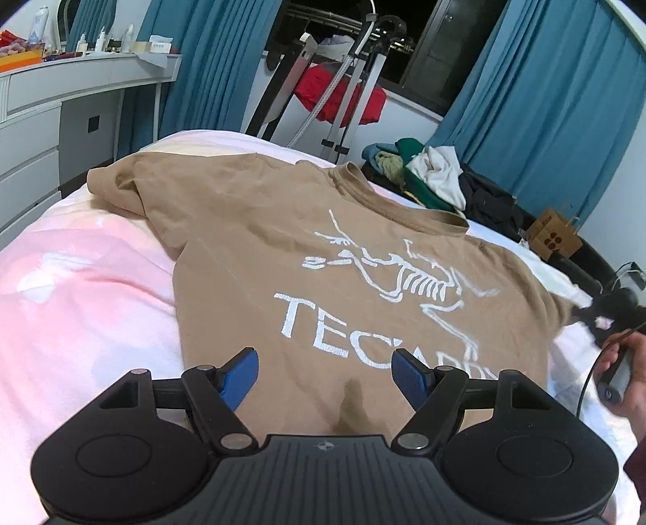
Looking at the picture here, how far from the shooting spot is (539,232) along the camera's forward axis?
150.4 centimetres

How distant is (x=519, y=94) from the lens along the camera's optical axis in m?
1.223

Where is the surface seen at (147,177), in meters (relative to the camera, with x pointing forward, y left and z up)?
(0.288, 0.202, 0.115)

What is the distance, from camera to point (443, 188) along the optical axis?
46.56 inches

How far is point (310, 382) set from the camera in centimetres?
20.5

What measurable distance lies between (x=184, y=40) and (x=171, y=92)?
35.4cm

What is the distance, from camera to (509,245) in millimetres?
615

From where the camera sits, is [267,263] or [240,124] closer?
[267,263]

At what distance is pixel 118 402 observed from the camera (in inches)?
2.80

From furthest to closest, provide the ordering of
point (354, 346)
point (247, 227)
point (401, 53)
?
1. point (401, 53)
2. point (247, 227)
3. point (354, 346)

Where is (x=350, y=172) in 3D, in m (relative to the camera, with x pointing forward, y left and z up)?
(0.469, -0.039, 0.171)

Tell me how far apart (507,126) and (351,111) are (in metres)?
0.989

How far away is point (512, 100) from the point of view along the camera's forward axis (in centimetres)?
125.8

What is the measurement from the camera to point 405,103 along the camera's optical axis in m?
1.462

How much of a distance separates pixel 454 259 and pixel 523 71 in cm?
162.1

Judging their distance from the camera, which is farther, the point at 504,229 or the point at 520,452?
the point at 504,229

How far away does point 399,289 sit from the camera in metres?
0.339

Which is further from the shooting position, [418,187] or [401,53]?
[401,53]

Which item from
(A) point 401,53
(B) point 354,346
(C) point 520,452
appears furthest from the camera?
(A) point 401,53

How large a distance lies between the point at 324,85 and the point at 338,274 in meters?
1.144

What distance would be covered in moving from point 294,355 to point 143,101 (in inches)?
79.45

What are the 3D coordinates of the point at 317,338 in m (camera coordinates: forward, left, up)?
(0.239, 0.007, -0.047)

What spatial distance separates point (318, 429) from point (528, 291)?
0.396 metres
